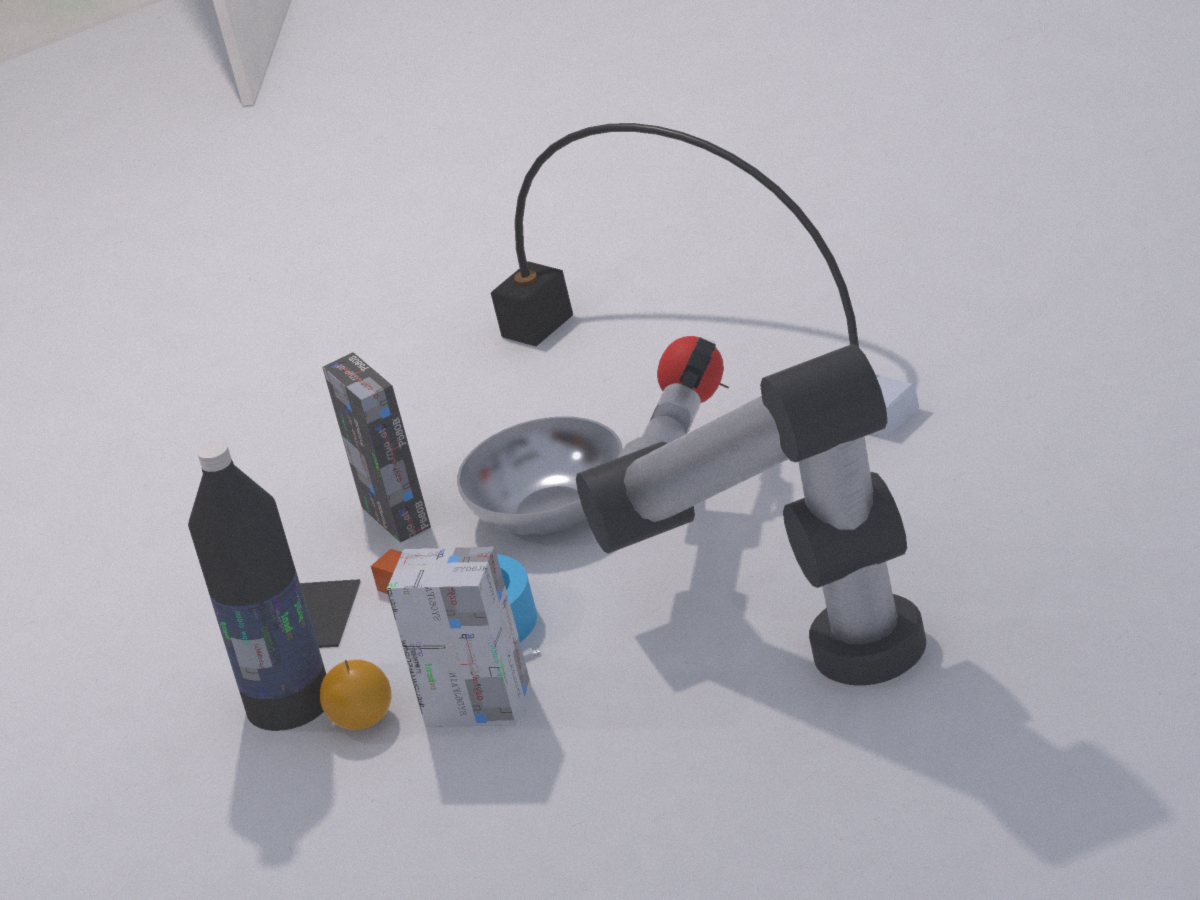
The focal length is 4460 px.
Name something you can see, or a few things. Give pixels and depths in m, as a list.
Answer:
- bottle (255, 594): 4.315 m

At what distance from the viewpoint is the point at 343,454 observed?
4.80 m

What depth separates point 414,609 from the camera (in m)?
4.28

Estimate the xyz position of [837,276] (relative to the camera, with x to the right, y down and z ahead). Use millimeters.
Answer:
(248, -181, 4657)

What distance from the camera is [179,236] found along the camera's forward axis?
5.26 m

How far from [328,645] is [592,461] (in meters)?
0.36

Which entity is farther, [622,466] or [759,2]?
[759,2]

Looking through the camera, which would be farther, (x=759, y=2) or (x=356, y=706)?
(x=759, y=2)

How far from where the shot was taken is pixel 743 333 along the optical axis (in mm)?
4837

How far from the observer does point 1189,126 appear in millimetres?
5005

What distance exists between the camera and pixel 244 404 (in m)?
4.92

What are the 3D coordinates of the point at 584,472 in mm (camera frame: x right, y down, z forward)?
(-15, 22, 4367)

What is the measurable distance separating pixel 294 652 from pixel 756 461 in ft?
1.68

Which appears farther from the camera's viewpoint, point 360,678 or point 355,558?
point 355,558

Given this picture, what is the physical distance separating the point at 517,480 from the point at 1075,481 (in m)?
0.59

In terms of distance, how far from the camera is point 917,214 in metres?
4.97

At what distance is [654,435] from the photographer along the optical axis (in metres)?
4.46

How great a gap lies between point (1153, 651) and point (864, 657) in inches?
10.79
